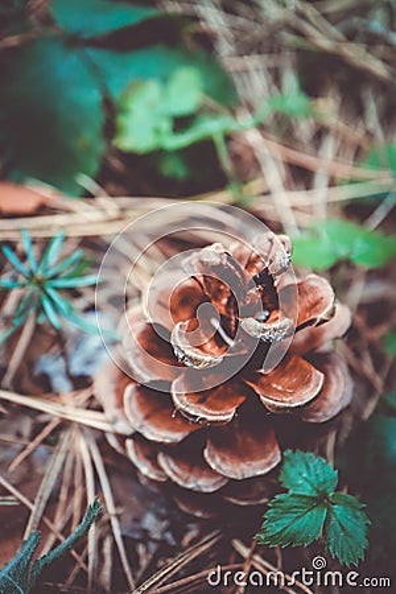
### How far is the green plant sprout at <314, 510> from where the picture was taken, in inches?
~6.4 inches

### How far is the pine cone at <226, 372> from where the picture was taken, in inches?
~6.8 inches

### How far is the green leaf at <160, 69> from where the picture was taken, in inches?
~9.4 inches

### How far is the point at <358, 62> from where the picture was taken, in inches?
~10.3 inches

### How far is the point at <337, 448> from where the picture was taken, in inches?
~7.4 inches

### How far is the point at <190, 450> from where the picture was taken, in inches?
~6.9 inches

